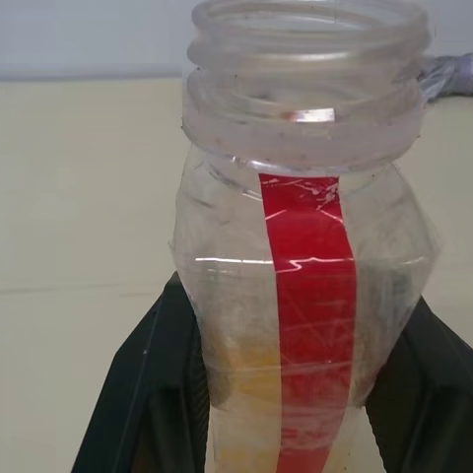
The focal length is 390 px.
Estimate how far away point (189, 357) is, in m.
0.060
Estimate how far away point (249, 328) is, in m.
0.062
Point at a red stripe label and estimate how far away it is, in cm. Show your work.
Location: (311, 253)
Edges: (279, 324), (354, 320)
Span in pixels = sqrt((354 - 279)^2 + (324 - 320)^2) = 75 px
Physical span: about 1.2 cm
Depth = focal length * physical span / span in pixels = 390 * 1.2 / 75 = 6.2 cm
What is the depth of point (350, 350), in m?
0.062
